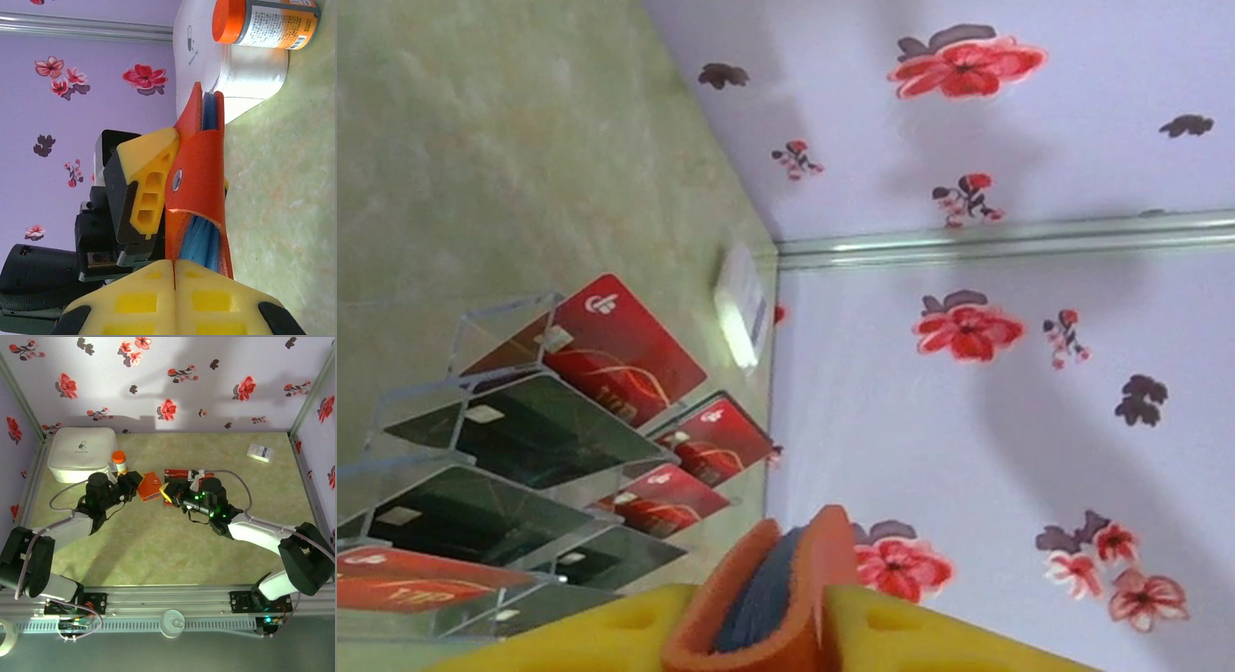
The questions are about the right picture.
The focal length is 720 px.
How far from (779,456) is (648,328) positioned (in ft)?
2.02

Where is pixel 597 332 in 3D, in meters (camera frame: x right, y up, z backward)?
(-0.058, 0.001, -0.219)

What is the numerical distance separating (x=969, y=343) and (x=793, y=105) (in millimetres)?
347

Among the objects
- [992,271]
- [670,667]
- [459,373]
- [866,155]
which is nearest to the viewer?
[670,667]

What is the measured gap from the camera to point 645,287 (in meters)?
0.49

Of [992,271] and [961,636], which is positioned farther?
[992,271]

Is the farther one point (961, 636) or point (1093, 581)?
point (1093, 581)

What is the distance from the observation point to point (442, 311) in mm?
293

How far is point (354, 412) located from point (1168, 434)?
2.448 ft

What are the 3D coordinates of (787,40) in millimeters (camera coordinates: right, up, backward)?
(0, 231, -564)

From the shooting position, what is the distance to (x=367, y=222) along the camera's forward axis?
0.26 m

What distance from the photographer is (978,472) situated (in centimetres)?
77.6

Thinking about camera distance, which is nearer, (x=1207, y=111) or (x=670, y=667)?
(x=670, y=667)

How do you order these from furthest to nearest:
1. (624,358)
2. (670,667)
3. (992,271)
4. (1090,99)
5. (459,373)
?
(992,271)
(1090,99)
(624,358)
(459,373)
(670,667)

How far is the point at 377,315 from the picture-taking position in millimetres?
258

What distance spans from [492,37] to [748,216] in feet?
1.38

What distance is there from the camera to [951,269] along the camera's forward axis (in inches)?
33.77

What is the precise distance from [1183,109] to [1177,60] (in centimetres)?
6.9

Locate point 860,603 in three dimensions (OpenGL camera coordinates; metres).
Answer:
(0.008, -0.030, -0.080)

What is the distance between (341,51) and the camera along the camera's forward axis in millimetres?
247

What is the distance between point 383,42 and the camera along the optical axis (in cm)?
26.6

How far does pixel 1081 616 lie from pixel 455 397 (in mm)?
693

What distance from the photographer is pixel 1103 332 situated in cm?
79.5
